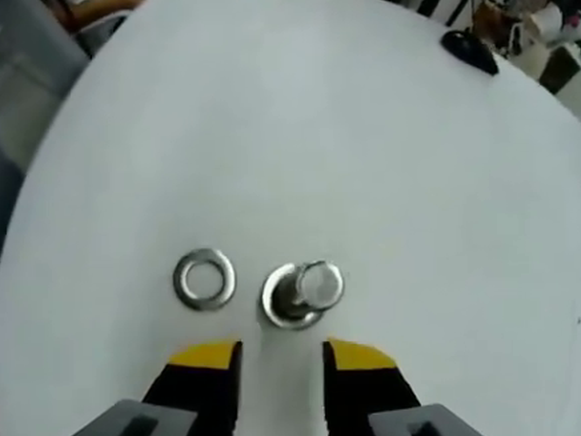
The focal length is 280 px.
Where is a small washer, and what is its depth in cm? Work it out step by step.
Location: (201, 256)
Edges: (173, 279), (235, 279)
Span in the image = 235 - 173 = 62 px
Real span ~ 3.5 cm
Distance = focal length * real span / span in the image = 280 * 3.5 / 62 = 15.8 cm
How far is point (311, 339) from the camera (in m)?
0.149
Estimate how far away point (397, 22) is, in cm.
30.2
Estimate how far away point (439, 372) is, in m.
0.146
